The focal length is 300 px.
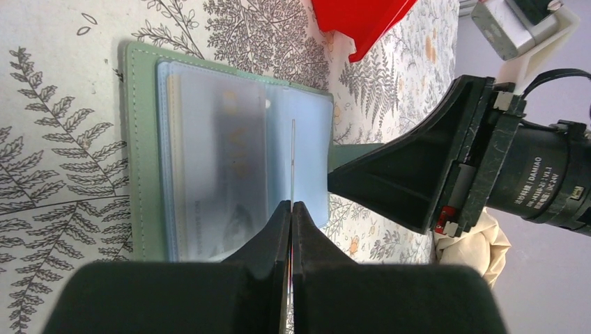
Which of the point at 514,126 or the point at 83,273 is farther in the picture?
the point at 514,126

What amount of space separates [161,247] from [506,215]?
0.744 metres

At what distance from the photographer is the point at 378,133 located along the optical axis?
1.099 ft

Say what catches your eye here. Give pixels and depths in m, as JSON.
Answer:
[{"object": "sage-green card holder", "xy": [141, 132], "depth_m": 0.125}]

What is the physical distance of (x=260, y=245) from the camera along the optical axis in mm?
91

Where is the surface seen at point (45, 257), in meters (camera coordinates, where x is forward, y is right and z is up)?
(0.101, -0.086, -0.030)

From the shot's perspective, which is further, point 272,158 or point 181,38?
point 272,158

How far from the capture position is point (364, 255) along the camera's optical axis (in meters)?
0.321

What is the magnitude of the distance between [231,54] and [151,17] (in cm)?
4.4

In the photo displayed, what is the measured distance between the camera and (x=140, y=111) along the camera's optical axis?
0.407 ft

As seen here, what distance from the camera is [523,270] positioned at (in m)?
0.627

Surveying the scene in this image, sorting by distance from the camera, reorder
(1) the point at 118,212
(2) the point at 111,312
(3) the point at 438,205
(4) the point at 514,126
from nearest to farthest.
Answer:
(2) the point at 111,312 < (1) the point at 118,212 < (4) the point at 514,126 < (3) the point at 438,205

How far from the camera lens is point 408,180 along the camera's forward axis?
0.201 meters

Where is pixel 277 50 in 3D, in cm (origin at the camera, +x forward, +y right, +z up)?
(19.2, -1.3, 7.7)

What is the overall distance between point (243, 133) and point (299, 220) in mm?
69

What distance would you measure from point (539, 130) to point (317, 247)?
170 millimetres

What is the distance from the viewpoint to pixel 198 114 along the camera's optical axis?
0.143 m

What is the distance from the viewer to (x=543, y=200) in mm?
170
